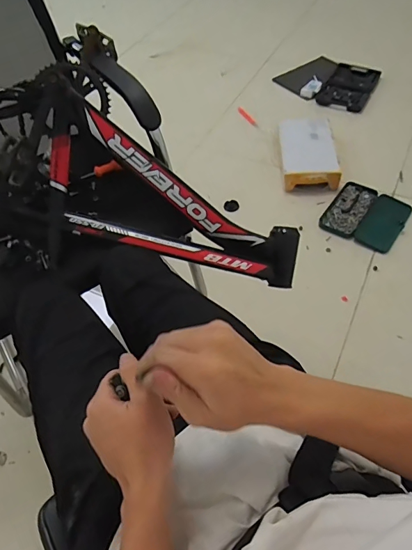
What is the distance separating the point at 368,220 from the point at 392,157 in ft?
0.993

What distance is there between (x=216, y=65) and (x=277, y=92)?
1.441 ft

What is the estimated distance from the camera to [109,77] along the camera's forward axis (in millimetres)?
785

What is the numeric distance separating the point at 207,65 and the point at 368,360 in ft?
5.654

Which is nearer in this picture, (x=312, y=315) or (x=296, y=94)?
(x=312, y=315)

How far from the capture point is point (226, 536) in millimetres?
338

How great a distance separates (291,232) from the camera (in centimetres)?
80.5

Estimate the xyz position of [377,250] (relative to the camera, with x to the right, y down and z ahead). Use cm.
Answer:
(54.1, -7.6, 130.0)

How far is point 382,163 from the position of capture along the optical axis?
4.876ft

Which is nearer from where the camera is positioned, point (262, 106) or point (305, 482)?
point (305, 482)

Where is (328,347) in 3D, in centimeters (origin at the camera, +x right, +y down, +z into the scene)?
(34.3, 20.3, 115.0)

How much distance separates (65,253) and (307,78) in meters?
1.569

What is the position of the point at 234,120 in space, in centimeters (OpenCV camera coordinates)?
(12.2, -66.5, 177.9)

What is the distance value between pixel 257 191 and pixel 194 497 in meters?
1.197

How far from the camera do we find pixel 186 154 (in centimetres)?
173.9

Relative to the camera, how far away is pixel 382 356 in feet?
3.642

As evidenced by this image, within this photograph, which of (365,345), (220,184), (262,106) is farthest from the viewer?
(262,106)

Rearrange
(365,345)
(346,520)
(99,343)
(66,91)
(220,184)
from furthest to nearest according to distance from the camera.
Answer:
(220,184), (365,345), (66,91), (99,343), (346,520)

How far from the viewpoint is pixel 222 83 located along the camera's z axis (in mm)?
1983

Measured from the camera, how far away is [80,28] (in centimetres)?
84.4

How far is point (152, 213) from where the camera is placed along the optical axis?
1.305 m

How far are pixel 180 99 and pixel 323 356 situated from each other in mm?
1394

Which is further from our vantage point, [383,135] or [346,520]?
[383,135]
